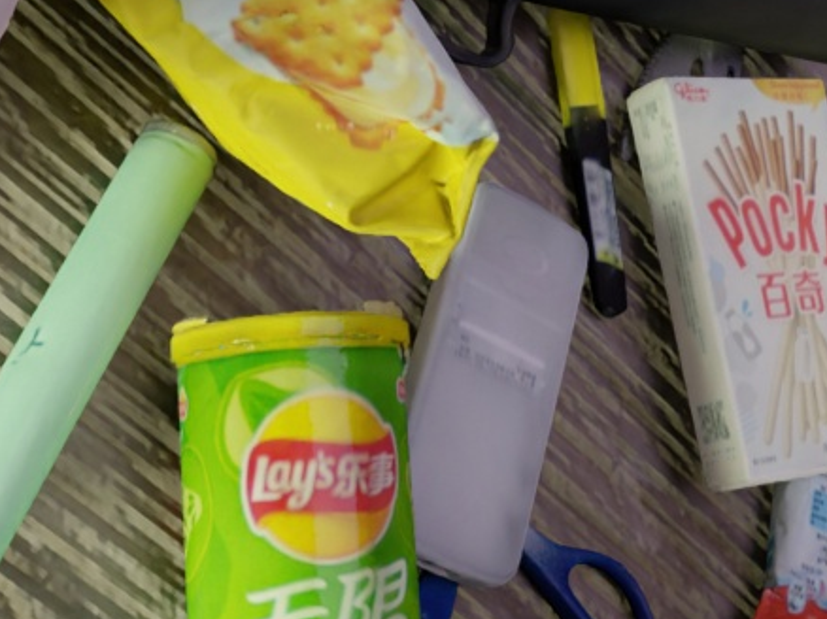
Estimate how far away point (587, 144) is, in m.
0.652
